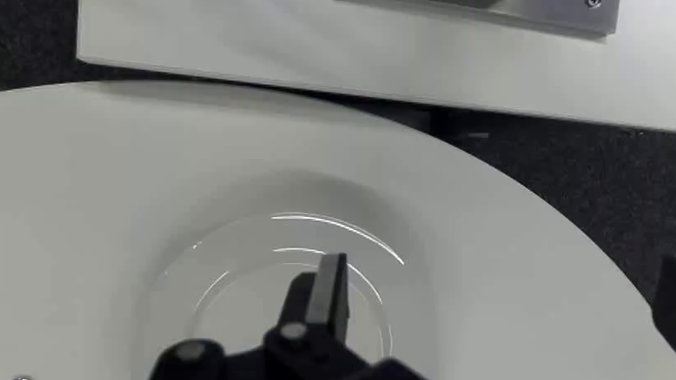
Verify: the spot at pixel [401, 243] has smaller depth from the camera than the spot at pixel [630, 237].
Yep.
Measure the spot at pixel [630, 237] to the spot at pixel [206, 151], straight line. [centimetres]
About 120.0 centimetres.
How far is the spot at pixel [616, 172] from where the picture was taken in centimetres?
About 132.0 centimetres.
Work out how far the spot at pixel [206, 151] is from the camera's viewpoint. [centimetres]
About 47.8 centimetres.
Guess how far the spot at pixel [504, 357] is from the lens. [centimetres]
About 53.0 centimetres.
Find the depth of the spot at pixel [261, 270]. [centimetres]
About 48.5 centimetres.
